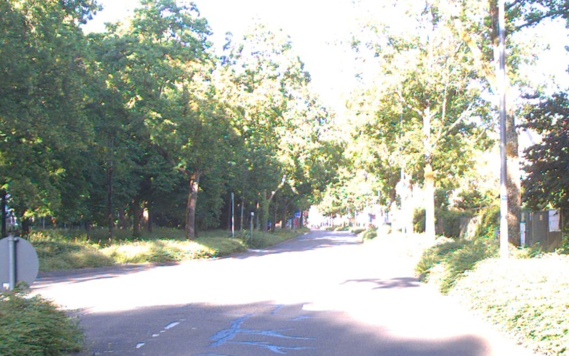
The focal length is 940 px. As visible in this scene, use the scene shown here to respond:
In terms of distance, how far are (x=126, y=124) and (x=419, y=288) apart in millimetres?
29692

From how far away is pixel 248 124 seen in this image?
51.7m

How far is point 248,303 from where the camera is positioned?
1699 cm

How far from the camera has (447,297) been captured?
18.3 metres

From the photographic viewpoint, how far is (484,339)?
1198 cm

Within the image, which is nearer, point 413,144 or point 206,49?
point 413,144

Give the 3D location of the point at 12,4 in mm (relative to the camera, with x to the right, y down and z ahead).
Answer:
(-8324, -5054, 29660)

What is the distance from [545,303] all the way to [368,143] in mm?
44922

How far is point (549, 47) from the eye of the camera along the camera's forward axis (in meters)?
39.0

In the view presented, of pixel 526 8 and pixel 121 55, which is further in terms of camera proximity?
pixel 121 55

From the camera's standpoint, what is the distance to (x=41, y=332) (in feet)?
30.3

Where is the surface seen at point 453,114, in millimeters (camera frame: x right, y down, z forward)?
(8639, -3114, 47885)

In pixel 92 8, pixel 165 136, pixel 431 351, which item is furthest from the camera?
pixel 165 136

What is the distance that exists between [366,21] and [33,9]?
15.2 meters

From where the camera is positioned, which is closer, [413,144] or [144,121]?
[413,144]

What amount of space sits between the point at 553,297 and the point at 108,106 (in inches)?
1506

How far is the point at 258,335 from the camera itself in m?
12.4

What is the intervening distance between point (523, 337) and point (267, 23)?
3907cm

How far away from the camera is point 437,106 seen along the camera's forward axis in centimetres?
4128

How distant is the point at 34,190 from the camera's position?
1602 inches

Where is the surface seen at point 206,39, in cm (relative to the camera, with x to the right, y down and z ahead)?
(-413, -700, 5094)

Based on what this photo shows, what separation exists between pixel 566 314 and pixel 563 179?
20.5 m

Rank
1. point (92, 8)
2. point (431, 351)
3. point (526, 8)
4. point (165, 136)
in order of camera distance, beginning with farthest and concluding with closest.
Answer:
point (165, 136) → point (92, 8) → point (526, 8) → point (431, 351)
